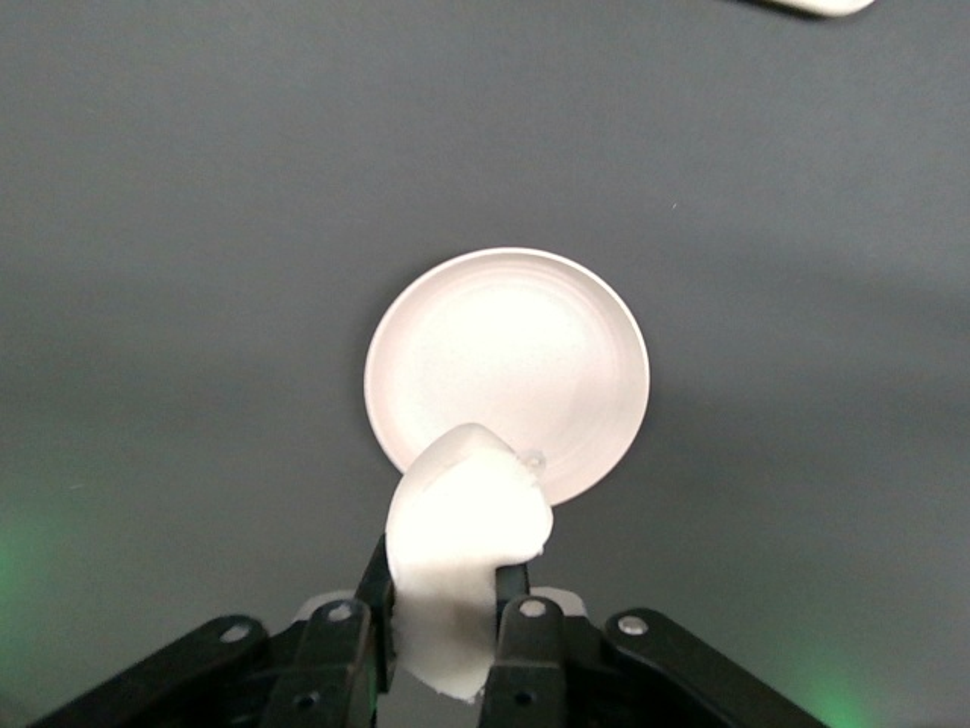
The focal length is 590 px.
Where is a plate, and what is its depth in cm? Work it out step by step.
Pixel: (510, 340)
Edge pixels: (374, 339), (646, 399)
Size in pixels = √((646 - 374)² + (399 - 339)²) = 279 px
Real size ≈ 19.2 cm
Depth = focal length × real size / size in pixels = 590 × 19.2 / 279 = 40.6 cm
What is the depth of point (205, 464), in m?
0.45
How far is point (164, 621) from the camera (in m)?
0.50
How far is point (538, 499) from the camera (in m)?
0.15
